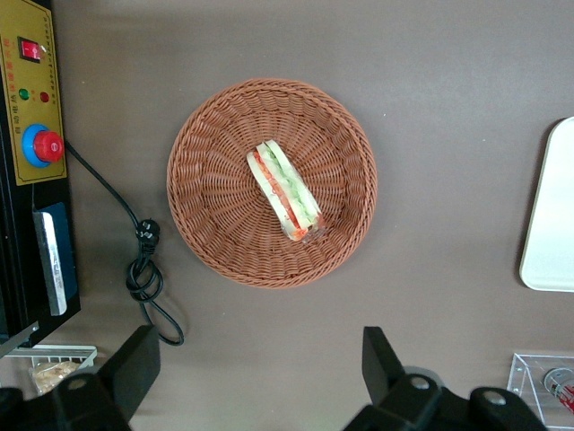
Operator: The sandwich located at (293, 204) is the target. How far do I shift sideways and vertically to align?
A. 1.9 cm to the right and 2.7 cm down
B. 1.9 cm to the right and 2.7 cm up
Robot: B.
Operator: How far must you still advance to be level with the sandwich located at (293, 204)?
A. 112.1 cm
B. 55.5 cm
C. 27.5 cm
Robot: C.
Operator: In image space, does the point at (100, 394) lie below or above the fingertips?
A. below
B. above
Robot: A.
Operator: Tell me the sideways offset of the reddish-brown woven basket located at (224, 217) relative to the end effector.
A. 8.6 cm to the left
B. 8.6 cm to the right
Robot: A.
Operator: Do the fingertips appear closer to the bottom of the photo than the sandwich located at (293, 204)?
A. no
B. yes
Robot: B.
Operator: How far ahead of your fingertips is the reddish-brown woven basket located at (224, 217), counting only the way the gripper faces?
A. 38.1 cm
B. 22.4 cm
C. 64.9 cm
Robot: A.
